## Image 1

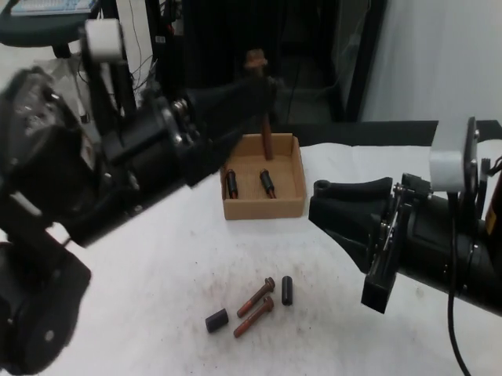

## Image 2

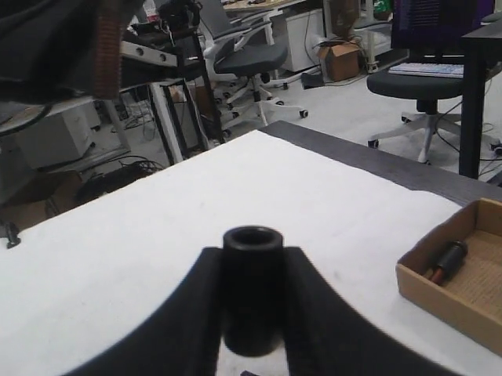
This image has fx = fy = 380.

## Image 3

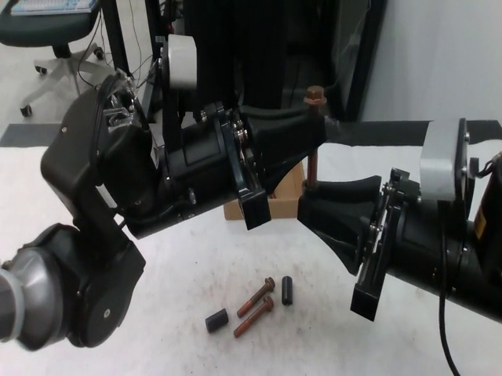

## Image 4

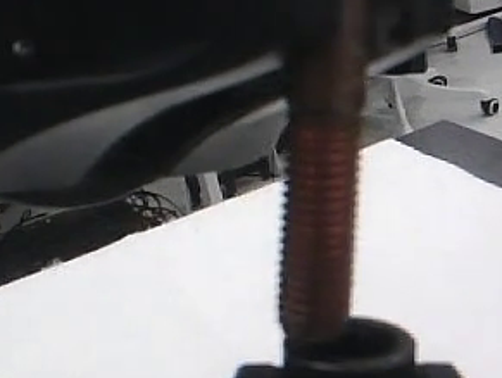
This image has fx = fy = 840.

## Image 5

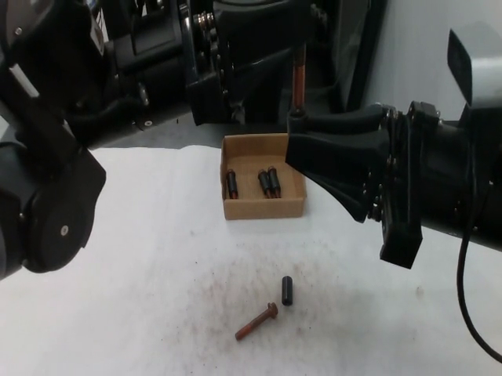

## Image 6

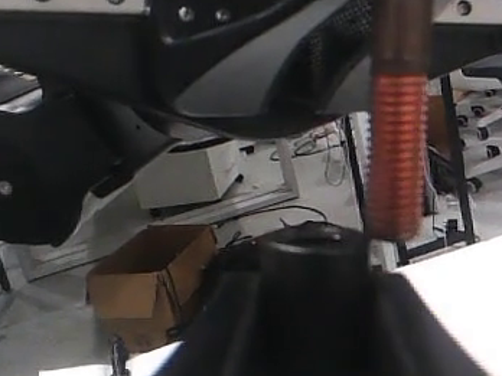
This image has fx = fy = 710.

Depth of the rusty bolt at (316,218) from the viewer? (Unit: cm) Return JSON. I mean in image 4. {"answer_cm": 10.2}
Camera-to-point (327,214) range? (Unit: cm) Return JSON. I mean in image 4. {"answer_cm": 10.2}
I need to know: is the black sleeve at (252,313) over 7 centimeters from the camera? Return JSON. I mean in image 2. {"answer": true}
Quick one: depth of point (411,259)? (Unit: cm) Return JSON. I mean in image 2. {"answer_cm": 40.1}
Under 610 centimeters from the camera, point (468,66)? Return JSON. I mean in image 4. {"answer": true}
